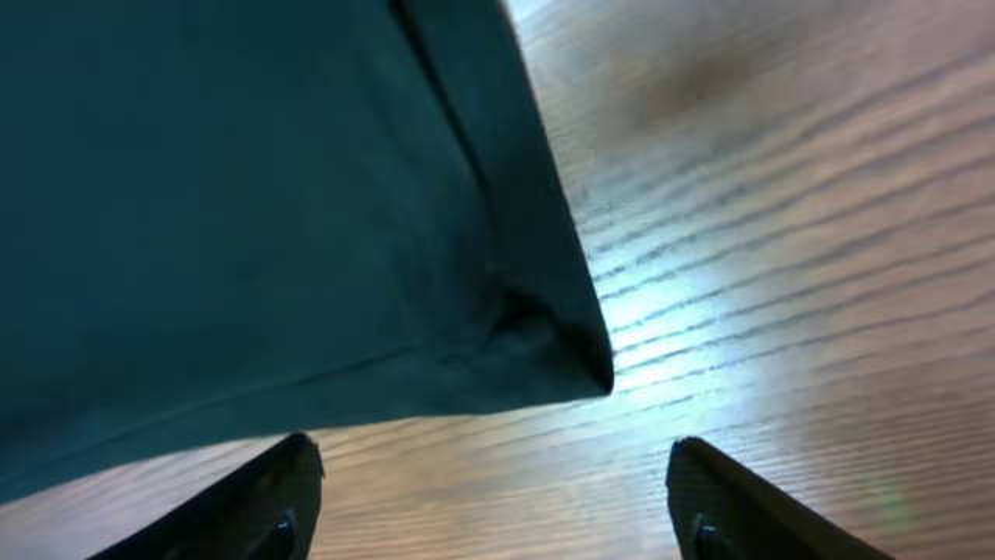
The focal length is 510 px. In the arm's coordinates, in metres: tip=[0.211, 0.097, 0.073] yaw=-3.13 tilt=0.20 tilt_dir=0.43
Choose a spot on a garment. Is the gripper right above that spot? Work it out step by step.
Garment: pixel (291, 255)
Where the gripper would land: (539, 265)
Gap right in the picture ≈ -0.091 m
Gap up in the picture ≈ -0.007 m
Picture right, in the arm's axes = (cos(yaw), sin(yaw)) = (cos(-3.13), sin(-3.13)) = (-1.000, -0.012)
Picture up, in the arm's axes = (-sin(yaw), cos(yaw)) = (0.012, -1.000)
Move = gap right × picture right + gap up × picture up = -0.091 × (-1.000, -0.012) + (-0.007) × (0.012, -1.000) = (0.091, 0.008) m
Goal = tip + move = (0.211, 0.097) + (0.091, 0.008) = (0.302, 0.105) m
Distance to move = √(0.091² + 0.008²) = 0.091 m
Lined up (within 0.02 m)? 0.091 ≥ 0.02, so no
